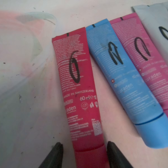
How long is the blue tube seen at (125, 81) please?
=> 14.8 centimetres
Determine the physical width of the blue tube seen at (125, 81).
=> 3.1 centimetres
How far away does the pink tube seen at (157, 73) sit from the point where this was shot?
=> 9.8 centimetres
